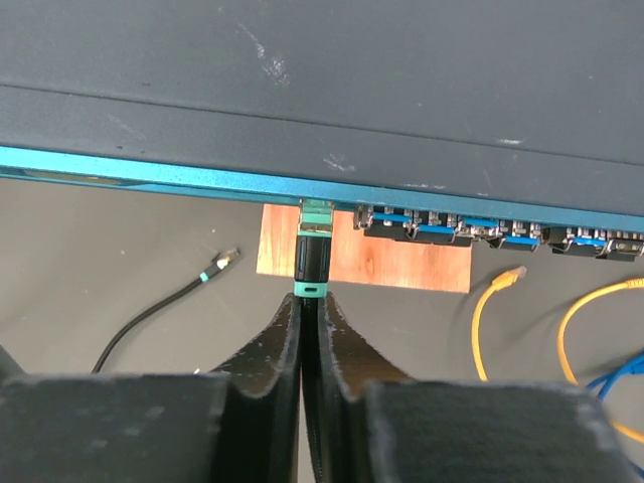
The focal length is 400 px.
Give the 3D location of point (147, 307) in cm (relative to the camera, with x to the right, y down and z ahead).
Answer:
(-17.5, 6.3, 39.3)

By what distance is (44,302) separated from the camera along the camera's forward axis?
385 mm

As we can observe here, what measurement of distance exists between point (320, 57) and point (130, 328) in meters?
0.365

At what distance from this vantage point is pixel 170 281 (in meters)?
0.397

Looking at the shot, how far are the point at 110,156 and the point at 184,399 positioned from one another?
9.0cm

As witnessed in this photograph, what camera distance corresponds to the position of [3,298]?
0.383 metres

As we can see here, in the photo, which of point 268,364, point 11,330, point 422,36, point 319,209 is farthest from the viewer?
point 11,330

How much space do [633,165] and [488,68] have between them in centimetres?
5.4

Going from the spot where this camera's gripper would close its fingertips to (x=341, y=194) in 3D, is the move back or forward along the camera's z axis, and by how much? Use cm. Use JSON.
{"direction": "back", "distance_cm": 4.0}

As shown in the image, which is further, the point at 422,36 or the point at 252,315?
the point at 252,315

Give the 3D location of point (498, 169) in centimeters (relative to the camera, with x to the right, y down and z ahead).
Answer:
(5.1, -2.2, 11.4)

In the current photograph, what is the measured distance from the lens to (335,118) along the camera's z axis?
10.9 cm

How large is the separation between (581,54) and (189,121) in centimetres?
11.8

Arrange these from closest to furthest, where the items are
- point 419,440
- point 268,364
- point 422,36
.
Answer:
point 419,440 → point 268,364 → point 422,36

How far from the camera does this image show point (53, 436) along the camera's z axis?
0.103 ft

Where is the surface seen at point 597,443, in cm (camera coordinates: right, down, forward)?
(2.3, 1.7, 3.3)

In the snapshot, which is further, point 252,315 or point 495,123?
point 252,315

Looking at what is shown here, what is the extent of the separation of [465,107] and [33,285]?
1.421ft

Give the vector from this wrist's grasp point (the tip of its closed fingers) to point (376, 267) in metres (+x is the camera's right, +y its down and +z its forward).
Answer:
(0.060, 0.003, 0.257)

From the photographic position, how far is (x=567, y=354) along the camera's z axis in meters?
0.425

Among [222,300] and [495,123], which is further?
[222,300]

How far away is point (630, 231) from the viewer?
122mm

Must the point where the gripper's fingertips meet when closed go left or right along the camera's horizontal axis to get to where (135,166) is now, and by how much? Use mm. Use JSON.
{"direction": "left", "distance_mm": 45}

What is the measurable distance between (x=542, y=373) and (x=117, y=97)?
18.40 inches

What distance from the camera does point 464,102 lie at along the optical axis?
0.114 metres

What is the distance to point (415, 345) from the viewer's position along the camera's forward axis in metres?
0.411

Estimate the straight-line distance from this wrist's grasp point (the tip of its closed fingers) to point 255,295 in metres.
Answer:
0.263
